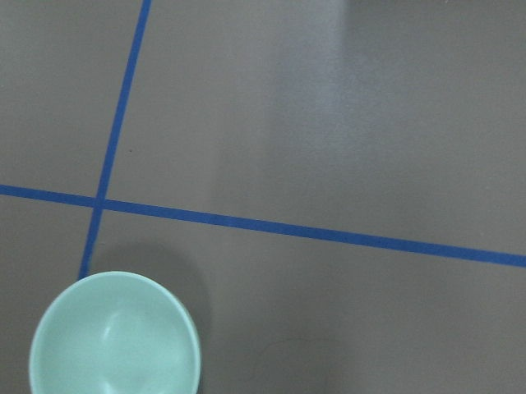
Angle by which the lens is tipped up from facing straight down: 13 deg
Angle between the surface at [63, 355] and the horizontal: 59 deg
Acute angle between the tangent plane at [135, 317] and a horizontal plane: 7 deg
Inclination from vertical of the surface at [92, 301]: 29 deg
